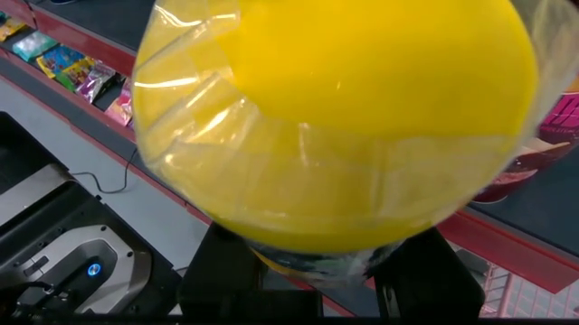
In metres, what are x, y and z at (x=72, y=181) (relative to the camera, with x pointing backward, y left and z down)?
(-0.442, 0.320, 0.025)

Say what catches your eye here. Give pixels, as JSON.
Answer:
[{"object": "film-wrapped can", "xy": [335, 117]}]

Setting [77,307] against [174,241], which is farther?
[174,241]

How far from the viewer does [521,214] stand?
264 millimetres

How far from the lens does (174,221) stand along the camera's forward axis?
1.298 meters

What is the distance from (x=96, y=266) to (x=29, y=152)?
235 mm

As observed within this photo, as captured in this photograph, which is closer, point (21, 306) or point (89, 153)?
point (21, 306)

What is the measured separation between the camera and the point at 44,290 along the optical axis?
0.362m

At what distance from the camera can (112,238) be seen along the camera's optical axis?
1.301 feet

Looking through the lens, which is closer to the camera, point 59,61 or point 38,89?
point 59,61

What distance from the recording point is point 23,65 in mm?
1126

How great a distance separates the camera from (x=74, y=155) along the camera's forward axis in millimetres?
1463

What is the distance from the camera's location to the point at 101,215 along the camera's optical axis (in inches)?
16.81

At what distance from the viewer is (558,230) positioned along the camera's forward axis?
25.5cm

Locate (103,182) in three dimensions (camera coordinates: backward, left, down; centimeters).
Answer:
(-140.2, 86.8, 9.0)

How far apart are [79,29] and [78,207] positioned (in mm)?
298

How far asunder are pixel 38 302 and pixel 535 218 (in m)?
0.540

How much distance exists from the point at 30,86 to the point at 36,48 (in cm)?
62.6
